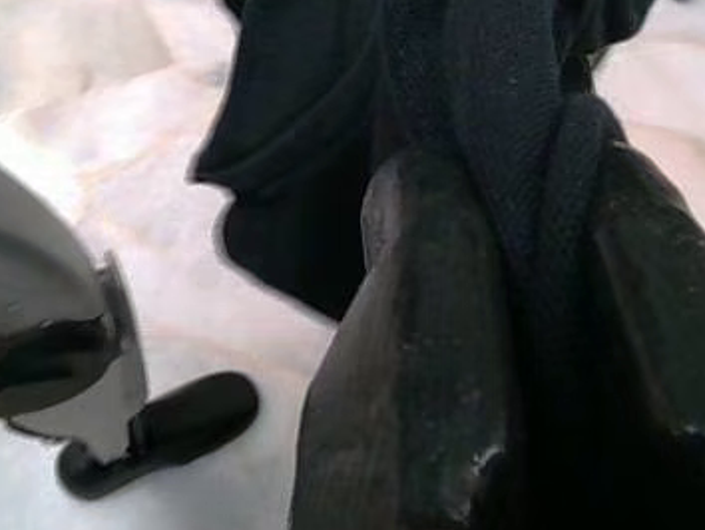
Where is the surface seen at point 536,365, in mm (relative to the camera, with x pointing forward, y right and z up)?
(66, 15, -8)

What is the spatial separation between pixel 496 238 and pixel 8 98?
0.958 meters

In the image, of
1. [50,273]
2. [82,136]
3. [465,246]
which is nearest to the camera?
[465,246]

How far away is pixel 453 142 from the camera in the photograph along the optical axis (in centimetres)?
8.1

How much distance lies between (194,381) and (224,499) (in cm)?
10.8

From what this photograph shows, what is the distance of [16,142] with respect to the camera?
897mm

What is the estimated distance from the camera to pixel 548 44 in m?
0.079

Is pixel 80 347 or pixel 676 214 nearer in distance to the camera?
pixel 676 214

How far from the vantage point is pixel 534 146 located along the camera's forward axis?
7.3 centimetres

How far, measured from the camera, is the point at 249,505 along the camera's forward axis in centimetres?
73.1

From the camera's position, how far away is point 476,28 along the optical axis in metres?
0.080

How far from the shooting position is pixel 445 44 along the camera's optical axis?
0.084 metres

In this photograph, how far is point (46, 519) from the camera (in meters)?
0.734

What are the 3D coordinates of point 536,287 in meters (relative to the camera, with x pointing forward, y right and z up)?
(0.067, 0.016, -0.002)

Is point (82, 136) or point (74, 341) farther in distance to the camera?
point (82, 136)

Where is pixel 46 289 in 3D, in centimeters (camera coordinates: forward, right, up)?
(40.4, -14.6, -1.1)

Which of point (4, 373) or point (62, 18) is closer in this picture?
point (4, 373)

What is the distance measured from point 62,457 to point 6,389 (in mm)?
344

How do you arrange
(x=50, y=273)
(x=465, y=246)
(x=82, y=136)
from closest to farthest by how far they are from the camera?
1. (x=465, y=246)
2. (x=50, y=273)
3. (x=82, y=136)

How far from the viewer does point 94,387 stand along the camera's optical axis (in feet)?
1.546

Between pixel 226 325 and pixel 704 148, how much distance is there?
1.791 ft

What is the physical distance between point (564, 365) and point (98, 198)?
852mm

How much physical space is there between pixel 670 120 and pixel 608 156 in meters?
0.872
